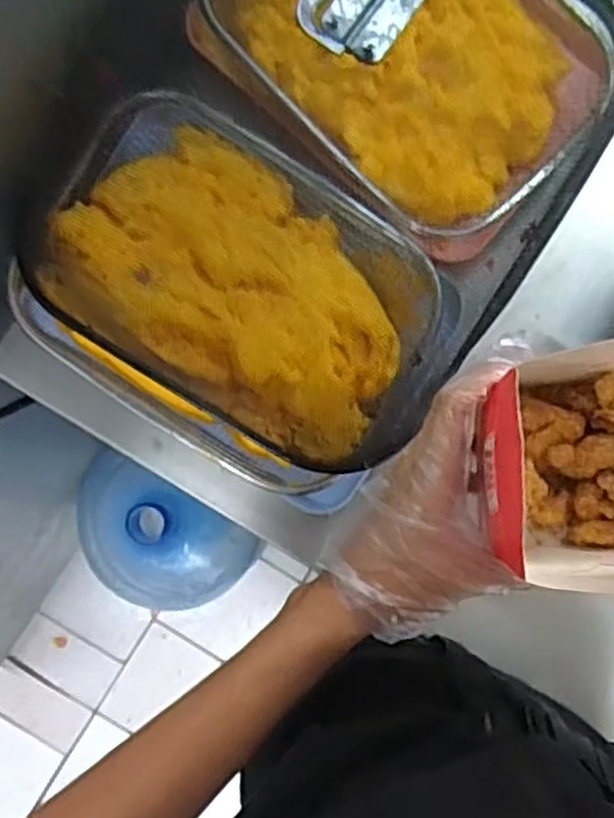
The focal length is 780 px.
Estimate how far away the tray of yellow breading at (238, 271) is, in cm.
60.0
